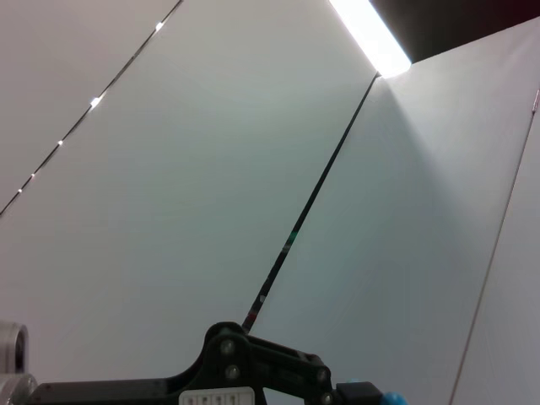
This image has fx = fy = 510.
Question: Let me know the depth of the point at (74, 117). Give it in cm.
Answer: Roughly 70.2 centimetres

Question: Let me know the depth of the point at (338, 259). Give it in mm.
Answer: Roughly 816 millimetres

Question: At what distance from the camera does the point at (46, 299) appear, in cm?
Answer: Roughly 66.1 centimetres

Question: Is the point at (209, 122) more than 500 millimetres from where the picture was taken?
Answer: Yep

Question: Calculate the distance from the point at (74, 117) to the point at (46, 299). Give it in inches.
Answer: Roughly 9.6 inches

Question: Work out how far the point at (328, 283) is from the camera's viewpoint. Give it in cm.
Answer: Roughly 80.0 centimetres

